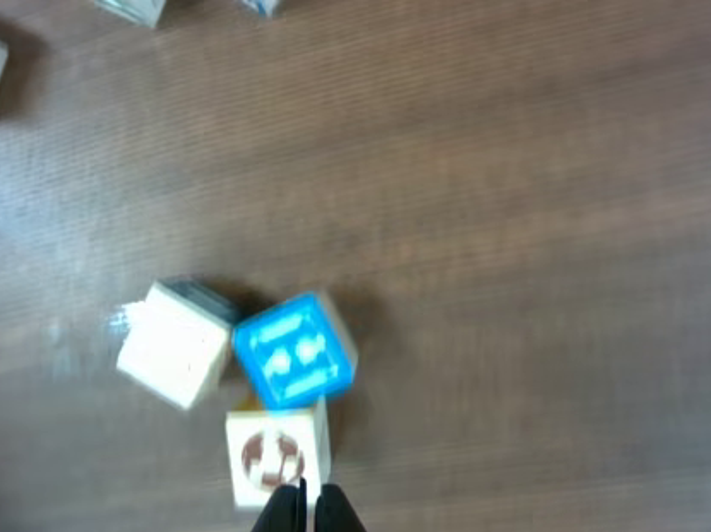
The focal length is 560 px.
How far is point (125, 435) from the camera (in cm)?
21.9
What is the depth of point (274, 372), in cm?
17.5
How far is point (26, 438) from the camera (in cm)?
22.6
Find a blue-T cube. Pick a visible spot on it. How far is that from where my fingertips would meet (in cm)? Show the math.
Where the fingertips would meet: pixel (306, 510), depth ≈ 9.5 cm
Blue-T cube: pixel (292, 342), depth ≈ 17.3 cm
Ahead = object depth − fingertip depth = 17.3 − 9.5 = 7.8 cm
Right of the fingertips ≈ -0.5 cm
Down from the fingertips ≈ -2.4 cm
Total distance = √(ahead² + right² + down²) = √(7.8² + (-0.5)² + (-2.4)²) = 8.2 cm
